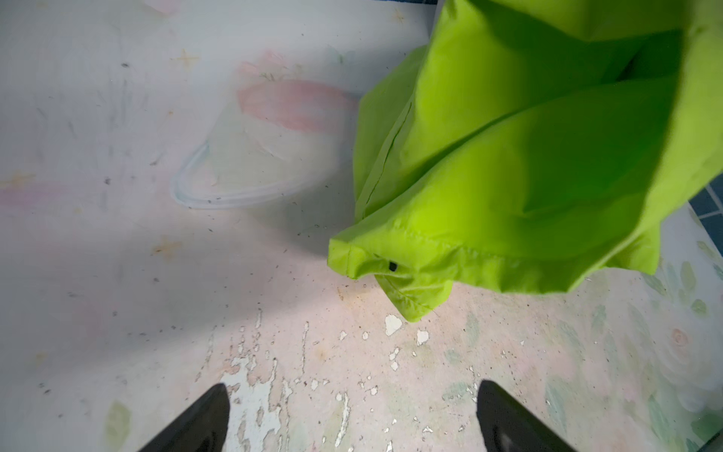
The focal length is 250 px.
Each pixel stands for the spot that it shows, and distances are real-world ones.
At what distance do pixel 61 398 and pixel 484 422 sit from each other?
296mm

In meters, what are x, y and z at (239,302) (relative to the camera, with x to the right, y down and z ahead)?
(-0.107, 0.050, 0.242)

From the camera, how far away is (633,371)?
32.8 centimetres

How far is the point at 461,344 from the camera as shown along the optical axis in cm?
28.2

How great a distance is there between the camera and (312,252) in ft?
0.891

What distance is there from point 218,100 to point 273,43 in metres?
0.115

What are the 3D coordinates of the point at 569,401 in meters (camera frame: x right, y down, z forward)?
(0.254, 0.168, 0.294)

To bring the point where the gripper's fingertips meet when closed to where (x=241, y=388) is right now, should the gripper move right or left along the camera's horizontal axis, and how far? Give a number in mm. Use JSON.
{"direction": "left", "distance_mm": 96}

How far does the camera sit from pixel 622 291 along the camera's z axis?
364 mm

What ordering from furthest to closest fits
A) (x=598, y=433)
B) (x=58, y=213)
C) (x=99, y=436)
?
(x=598, y=433)
(x=58, y=213)
(x=99, y=436)

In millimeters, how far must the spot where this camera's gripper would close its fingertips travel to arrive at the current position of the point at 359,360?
168

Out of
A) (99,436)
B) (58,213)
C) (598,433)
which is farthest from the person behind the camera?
(598,433)

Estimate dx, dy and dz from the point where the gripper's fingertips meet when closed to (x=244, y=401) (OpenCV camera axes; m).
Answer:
(-0.093, 0.075, 0.127)

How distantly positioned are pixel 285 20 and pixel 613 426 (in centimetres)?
64.2

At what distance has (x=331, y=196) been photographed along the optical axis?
296 millimetres

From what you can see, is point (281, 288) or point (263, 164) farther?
point (263, 164)

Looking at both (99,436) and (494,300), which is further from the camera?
(494,300)

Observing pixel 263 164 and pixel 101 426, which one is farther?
pixel 263 164

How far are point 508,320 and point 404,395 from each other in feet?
0.506

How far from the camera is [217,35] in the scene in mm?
324

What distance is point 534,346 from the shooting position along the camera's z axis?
30.3cm

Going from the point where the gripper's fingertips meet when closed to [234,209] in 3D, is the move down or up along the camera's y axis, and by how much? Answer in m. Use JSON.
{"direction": "up", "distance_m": 0.086}

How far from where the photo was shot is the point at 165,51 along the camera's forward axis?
0.988 feet

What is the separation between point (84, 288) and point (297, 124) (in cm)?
25.6

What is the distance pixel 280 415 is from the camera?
0.736 feet

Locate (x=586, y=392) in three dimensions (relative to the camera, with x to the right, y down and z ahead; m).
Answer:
(0.281, 0.163, 0.303)

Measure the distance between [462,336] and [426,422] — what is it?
0.091 meters
